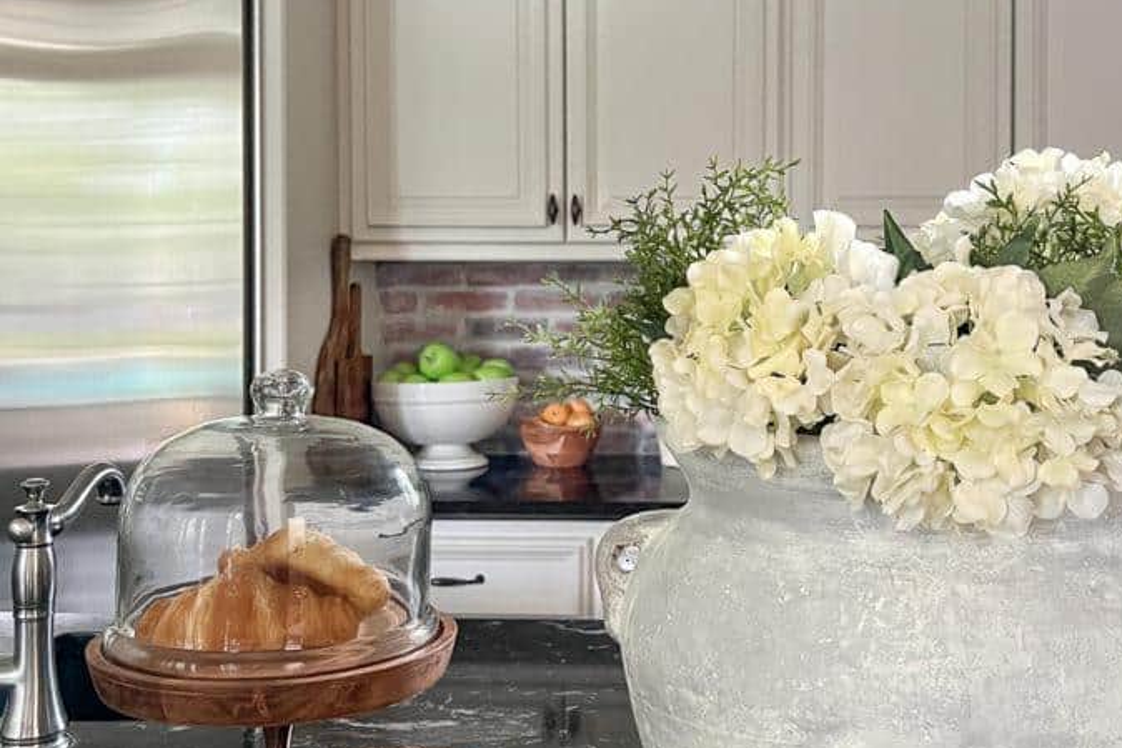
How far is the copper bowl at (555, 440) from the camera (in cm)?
280.1
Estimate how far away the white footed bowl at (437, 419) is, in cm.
277.7
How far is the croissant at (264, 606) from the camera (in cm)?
86.9
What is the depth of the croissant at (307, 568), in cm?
89.6
